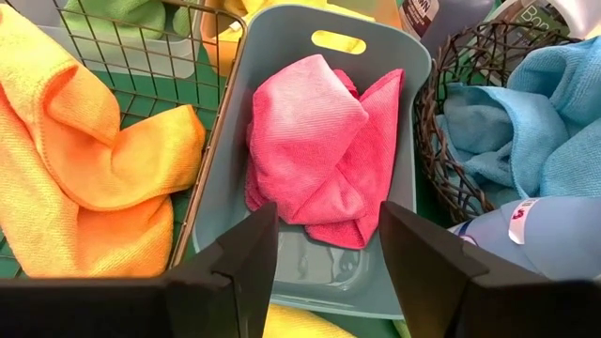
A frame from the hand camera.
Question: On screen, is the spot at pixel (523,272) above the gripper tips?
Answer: no

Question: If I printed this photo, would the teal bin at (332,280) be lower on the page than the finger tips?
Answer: yes

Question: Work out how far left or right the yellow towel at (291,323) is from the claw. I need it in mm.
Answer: 17mm to the left

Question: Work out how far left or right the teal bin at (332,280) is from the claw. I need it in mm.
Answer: 24mm to the right

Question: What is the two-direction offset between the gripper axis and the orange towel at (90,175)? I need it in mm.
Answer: 200mm to the left, 45mm down

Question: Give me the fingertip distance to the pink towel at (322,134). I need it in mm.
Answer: 162mm

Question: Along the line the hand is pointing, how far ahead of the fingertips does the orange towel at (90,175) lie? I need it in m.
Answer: 0.159m

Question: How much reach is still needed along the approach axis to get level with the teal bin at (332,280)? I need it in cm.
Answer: 15.8cm

